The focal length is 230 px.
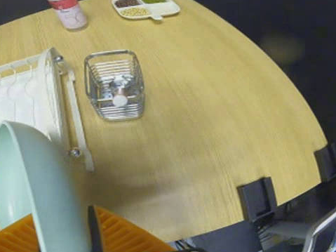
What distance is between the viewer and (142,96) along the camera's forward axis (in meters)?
0.316

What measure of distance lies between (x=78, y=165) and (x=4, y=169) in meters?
0.151

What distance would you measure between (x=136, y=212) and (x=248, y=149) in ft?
0.683

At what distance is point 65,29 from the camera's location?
46.3cm

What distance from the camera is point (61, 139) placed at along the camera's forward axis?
0.284 m

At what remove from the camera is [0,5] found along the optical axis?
443mm

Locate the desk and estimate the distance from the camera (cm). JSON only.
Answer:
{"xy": [212, 136], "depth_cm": 37.4}

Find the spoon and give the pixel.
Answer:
(119, 95)

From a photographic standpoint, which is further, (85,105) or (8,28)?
(8,28)

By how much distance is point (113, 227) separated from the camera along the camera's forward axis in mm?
109

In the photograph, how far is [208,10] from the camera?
0.527 meters

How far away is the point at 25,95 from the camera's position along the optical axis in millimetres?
368

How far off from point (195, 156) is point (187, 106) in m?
0.096

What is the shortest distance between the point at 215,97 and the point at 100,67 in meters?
0.207

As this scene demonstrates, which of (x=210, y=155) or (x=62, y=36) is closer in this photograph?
(x=210, y=155)

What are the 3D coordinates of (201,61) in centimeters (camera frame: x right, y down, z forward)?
(7.6, -14.1, 44.3)

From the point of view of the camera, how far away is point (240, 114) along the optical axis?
39.6 cm

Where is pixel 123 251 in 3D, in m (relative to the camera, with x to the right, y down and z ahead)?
(-0.014, 0.064, 0.088)

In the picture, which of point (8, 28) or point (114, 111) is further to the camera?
point (8, 28)
